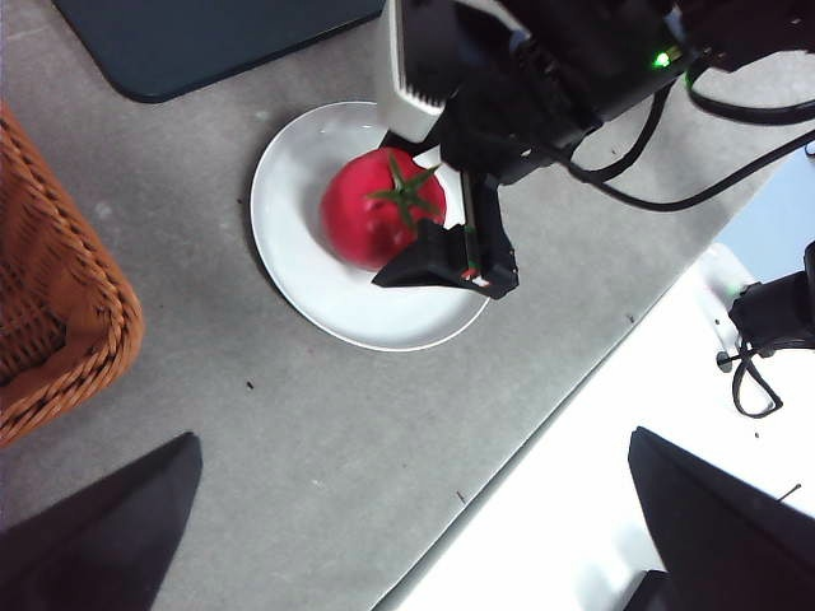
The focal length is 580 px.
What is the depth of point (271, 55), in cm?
42.3
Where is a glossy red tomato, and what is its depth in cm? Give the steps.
Location: (376, 210)
Endpoints: (327, 241), (427, 170)
Size in pixels = sqrt((427 - 327)^2 + (241 - 170)^2) = 123 px
Real size: about 8.1 cm
Depth = focal length * real size / size in pixels = 580 * 8.1 / 123 = 38.2 cm
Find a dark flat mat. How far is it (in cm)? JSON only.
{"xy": [215, 38], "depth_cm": 40.8}
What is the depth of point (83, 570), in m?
0.086
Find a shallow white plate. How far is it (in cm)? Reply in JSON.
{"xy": [307, 280], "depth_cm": 38.8}
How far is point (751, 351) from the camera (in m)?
0.535
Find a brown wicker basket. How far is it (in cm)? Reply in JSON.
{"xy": [52, 293], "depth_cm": 31.1}
